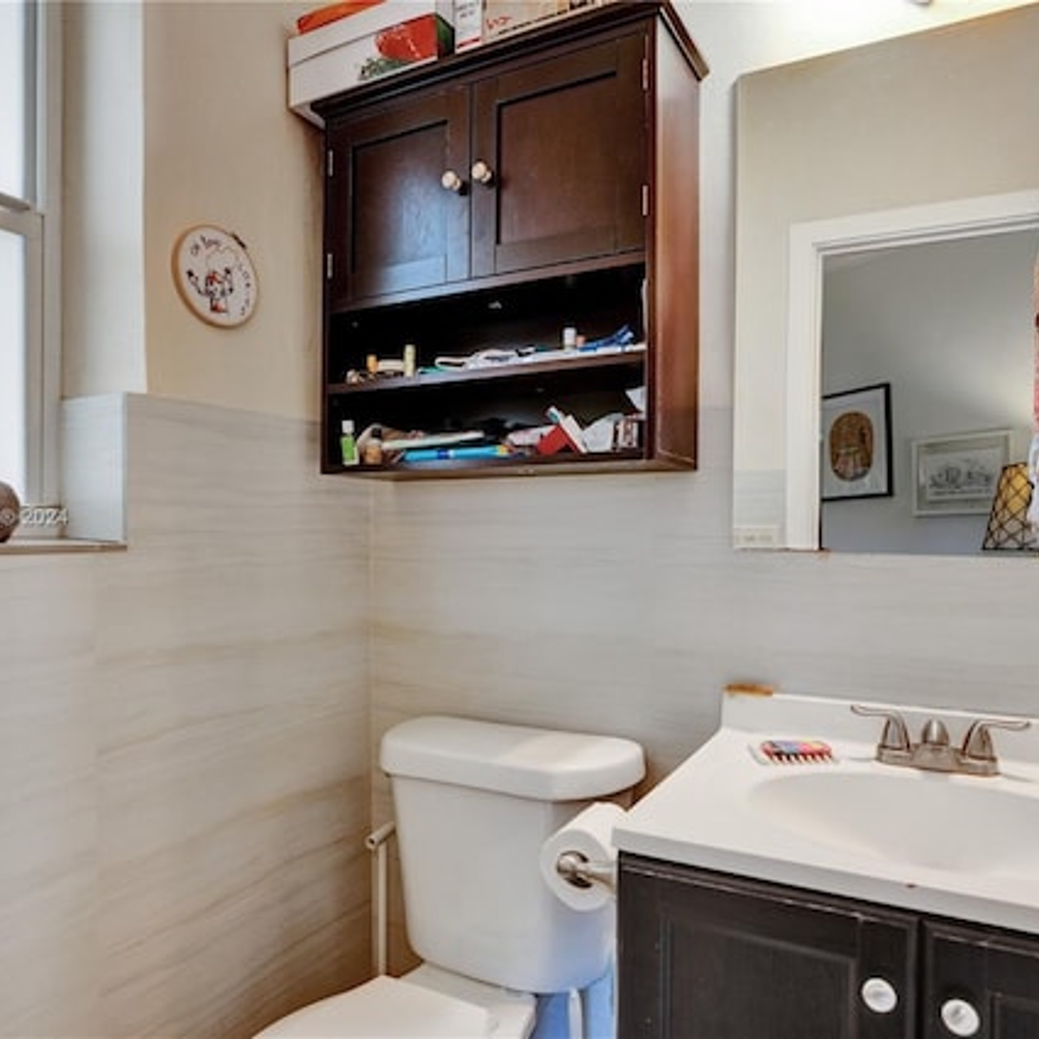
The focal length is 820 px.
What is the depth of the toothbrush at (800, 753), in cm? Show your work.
Edges: (758, 751), (833, 752)
Actual size parallel to the image plane ≈ 10.6 cm
Size in pixels = √((833 − 758)² + (752 − 751)²) = 75 px
Distance = focal length × actual size ÷ size in pixels = 820 × 10.6 ÷ 75 = 115.9 cm
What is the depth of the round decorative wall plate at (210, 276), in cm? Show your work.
Edges: (215, 226), (216, 328)
Actual size parallel to the image plane ≈ 17.2 cm
Size in pixels = √((216 − 215)² + (328 − 226)²) = 102 px
Distance = focal length × actual size ÷ size in pixels = 820 × 17.2 ÷ 102 = 138.3 cm
